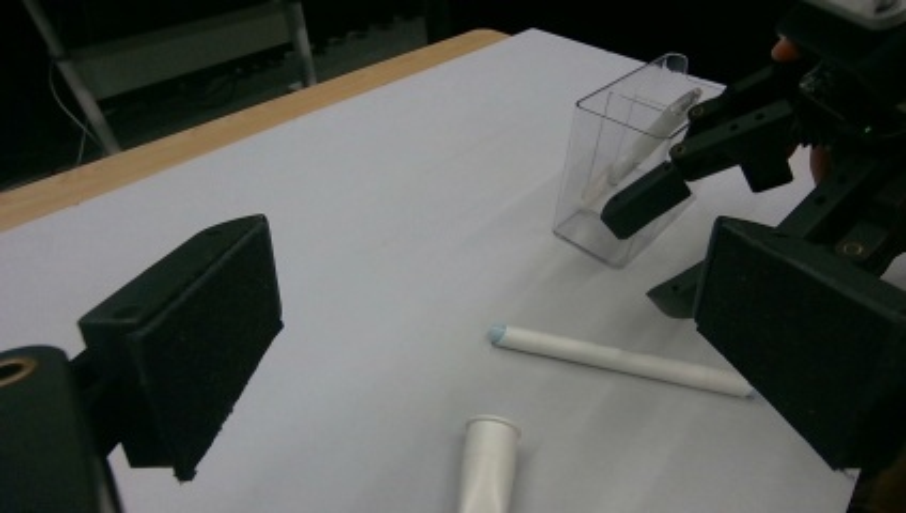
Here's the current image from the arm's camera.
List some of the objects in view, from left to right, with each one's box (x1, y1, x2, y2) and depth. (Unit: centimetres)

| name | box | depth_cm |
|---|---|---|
| white marker | [457, 415, 521, 513] | 20.8 |
| white marker | [489, 325, 754, 398] | 27.2 |
| clear plastic pen holder | [553, 53, 720, 267] | 27.0 |

